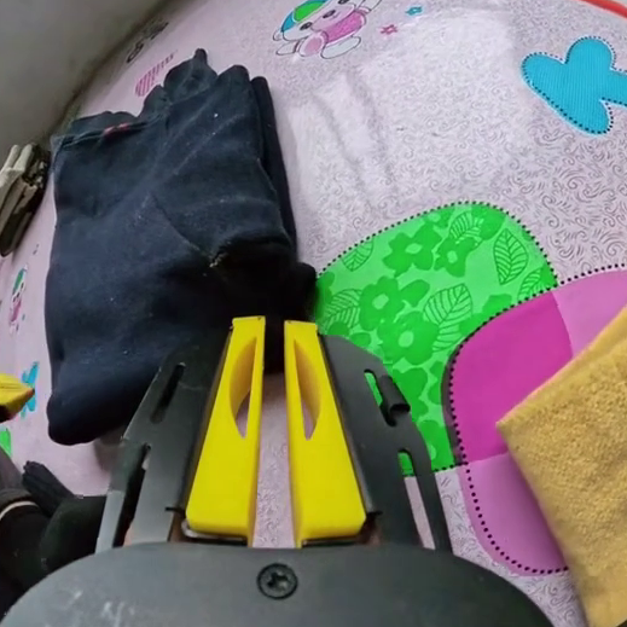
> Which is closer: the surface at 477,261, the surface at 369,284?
the surface at 477,261
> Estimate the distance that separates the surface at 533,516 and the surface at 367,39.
38.5 centimeters
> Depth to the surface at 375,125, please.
23.3 centimeters
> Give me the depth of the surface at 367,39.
26.0 centimeters
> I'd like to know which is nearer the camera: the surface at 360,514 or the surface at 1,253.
the surface at 360,514
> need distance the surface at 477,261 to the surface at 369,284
6.6 centimeters
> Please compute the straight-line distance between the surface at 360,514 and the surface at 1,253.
104.9 centimeters
